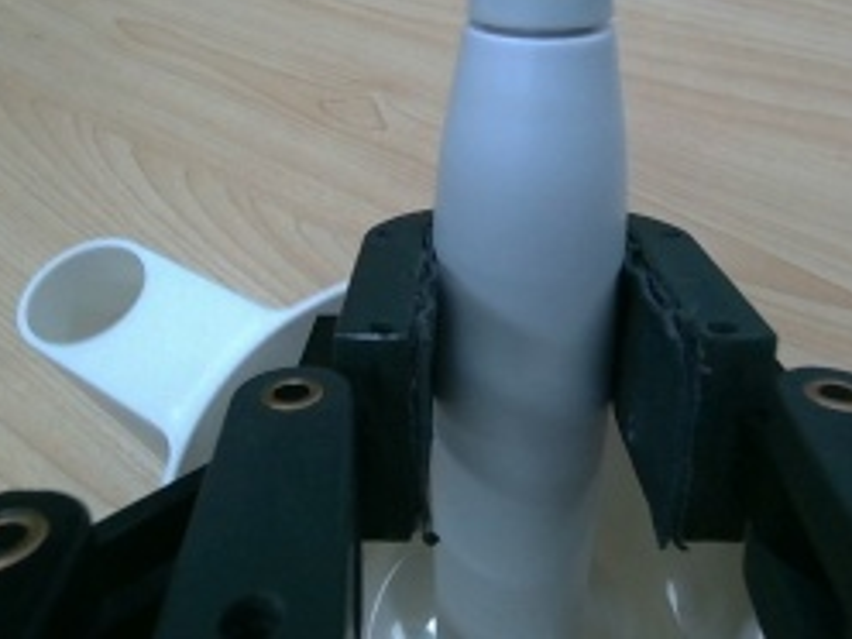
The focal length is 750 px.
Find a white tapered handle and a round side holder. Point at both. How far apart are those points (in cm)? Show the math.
White tapered handle: at (527, 211), depth ~ 8.1 cm
Round side holder: at (115, 300), depth ~ 12.7 cm
Offset across the image ~ 6.7 cm
Depth offset = 12.7 - 8.1 = 4.6 cm
Straight-line distance = sqrt(offset across the image**2 + depth offset**2) = sqrt(6.7**2 + 4.6**2) = 8.1 cm
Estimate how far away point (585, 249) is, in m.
0.084
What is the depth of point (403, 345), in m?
0.072
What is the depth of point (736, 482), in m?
0.074
